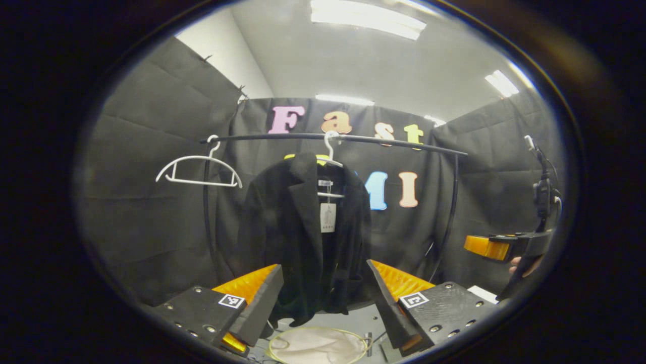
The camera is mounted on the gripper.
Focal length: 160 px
how far away is the black blazer at pixel x=303, y=232 from the black rail at pixel x=353, y=137
Somewhere around 309 millimeters.
Quick one: the black blazer at pixel x=303, y=232 nearer the lens than the black rail at pixel x=353, y=137?
Yes
Checking: how far is the spot at x=255, y=167 from my camera right now?
Around 1099 millimeters.
The spot at x=277, y=80 is how far from the camera?
Approximately 2035 millimeters.
Kindly provide the distance between the spot at x=390, y=183 and the spot at x=371, y=168.
Somewhere around 182 millimeters.
240 millimeters — is the spot at x=294, y=242 closer than that to the camera?
No
How far from the camera would you say the spot at x=227, y=193 is?
Depth: 1037 millimeters.
